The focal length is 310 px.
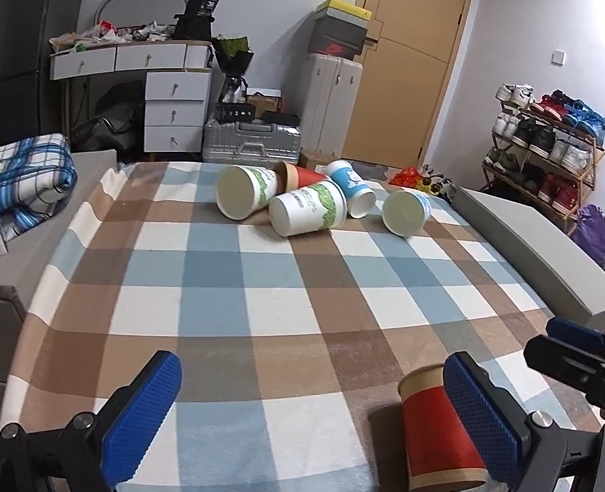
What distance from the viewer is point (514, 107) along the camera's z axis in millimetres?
1289

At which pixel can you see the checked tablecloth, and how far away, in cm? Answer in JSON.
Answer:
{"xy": [291, 305], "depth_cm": 29.5}

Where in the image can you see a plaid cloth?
(26,185)

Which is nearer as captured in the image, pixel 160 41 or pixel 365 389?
pixel 365 389

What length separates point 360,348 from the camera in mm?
263

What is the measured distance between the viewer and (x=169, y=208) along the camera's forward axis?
40.2 cm

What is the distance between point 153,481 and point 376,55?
7.816ft

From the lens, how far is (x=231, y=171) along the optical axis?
0.39m

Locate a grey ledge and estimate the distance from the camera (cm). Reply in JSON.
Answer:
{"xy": [537, 251], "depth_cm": 44.3}

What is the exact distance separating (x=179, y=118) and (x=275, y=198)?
1.41m

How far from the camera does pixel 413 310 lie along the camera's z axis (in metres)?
0.32

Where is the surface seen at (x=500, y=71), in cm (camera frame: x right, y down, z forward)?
(137.1, -126.8, 159.3)

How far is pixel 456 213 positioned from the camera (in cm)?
63.0

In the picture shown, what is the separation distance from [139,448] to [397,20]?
2.48 meters

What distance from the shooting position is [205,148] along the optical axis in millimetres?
1395

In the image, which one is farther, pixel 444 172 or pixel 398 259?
pixel 444 172

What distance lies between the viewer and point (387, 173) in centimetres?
225.8

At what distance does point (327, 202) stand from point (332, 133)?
143.5 centimetres

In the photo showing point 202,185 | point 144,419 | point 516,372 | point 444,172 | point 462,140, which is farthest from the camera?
point 444,172

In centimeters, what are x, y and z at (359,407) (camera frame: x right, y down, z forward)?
(4.3, 12.3, 21.1)
